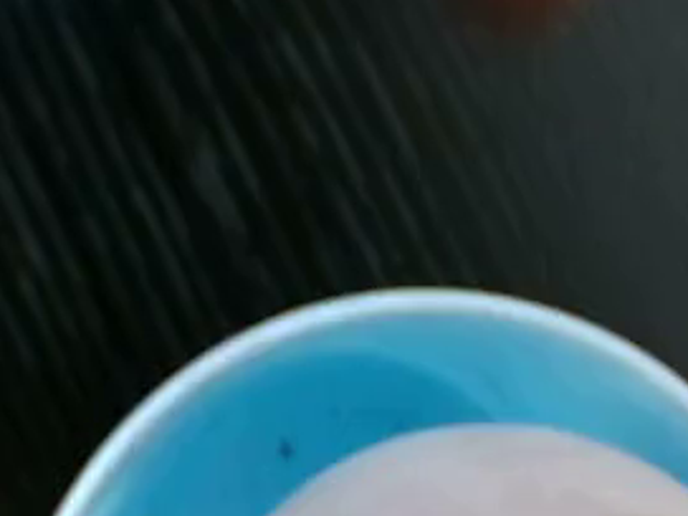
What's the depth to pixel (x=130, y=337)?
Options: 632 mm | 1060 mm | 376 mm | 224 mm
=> 224 mm
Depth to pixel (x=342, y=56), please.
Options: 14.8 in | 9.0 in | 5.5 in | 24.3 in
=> 9.0 in
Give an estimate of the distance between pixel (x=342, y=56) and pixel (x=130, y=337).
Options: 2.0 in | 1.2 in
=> 2.0 in
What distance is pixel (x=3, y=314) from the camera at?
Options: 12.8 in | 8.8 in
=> 8.8 in
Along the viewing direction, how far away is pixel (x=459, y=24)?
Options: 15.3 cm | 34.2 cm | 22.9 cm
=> 22.9 cm
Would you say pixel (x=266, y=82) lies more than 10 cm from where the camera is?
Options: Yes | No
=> Yes
